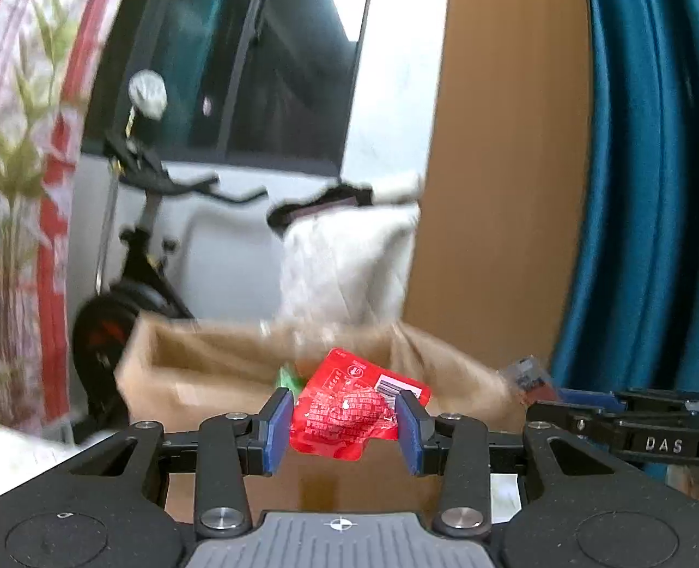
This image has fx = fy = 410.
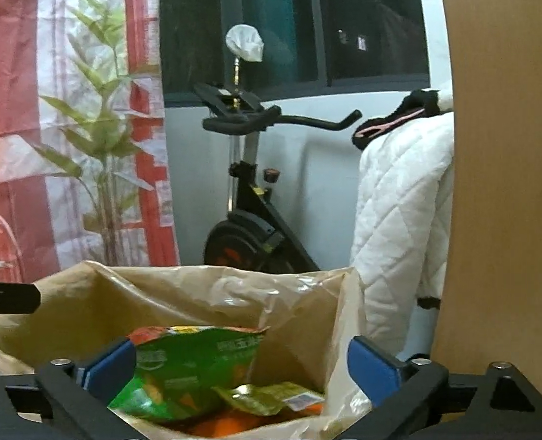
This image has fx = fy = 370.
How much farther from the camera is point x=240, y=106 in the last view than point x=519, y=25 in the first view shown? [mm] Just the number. 651
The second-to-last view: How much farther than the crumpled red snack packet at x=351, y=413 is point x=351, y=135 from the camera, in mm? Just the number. 1158
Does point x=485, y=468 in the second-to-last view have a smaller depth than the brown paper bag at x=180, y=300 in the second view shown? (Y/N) Y
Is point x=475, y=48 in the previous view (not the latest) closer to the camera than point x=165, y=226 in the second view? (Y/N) Y
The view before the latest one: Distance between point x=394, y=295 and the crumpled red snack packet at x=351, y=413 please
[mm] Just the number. 808
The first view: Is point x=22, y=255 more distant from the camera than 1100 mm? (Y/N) N
